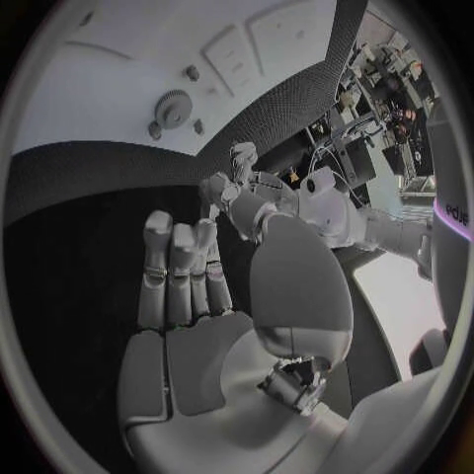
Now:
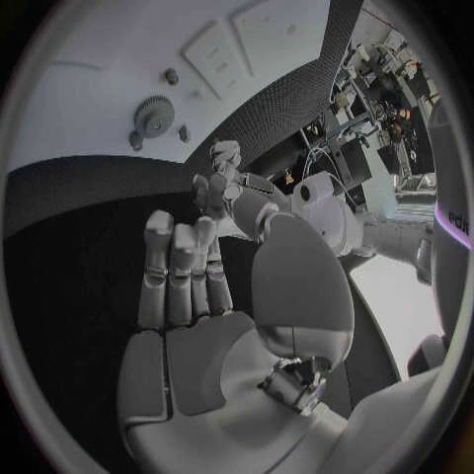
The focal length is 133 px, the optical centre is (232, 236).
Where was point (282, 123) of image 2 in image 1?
[289, 121]
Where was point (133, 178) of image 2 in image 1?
[148, 167]
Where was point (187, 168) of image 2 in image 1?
[200, 159]
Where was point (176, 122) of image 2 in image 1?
[192, 116]
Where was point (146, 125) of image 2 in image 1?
[166, 117]
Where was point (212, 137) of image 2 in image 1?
[224, 132]
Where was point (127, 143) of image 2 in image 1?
[147, 133]
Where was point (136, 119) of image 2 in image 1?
[157, 111]
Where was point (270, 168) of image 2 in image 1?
[276, 165]
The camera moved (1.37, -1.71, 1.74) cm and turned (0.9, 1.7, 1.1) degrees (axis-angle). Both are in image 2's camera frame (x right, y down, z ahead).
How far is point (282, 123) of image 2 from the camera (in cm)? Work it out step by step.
Match in image 1: (289, 121)
Lens distortion: too large to triangulate
Depth ≈ 39.8 cm
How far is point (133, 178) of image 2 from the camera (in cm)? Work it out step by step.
Match in image 1: (148, 167)
Lens distortion: too large to triangulate
Depth ≈ 23.9 cm
